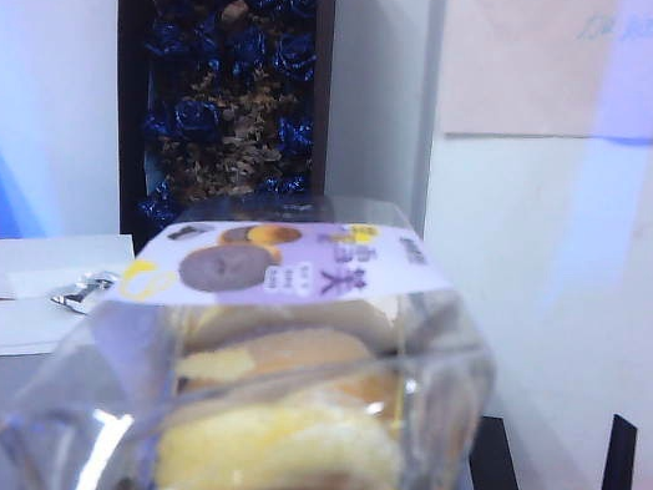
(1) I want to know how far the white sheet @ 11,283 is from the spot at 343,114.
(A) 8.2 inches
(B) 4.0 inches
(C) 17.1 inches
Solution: (C) 17.1 inches
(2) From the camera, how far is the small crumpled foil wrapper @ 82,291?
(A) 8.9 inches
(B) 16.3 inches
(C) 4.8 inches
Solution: (B) 16.3 inches
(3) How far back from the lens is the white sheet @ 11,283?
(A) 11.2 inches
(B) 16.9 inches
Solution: (B) 16.9 inches
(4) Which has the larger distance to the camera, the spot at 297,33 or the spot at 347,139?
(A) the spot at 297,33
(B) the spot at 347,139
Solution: (B) the spot at 347,139
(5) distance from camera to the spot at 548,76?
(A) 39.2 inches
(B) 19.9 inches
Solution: (B) 19.9 inches
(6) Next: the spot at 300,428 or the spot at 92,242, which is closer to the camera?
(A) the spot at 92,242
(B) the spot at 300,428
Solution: (B) the spot at 300,428
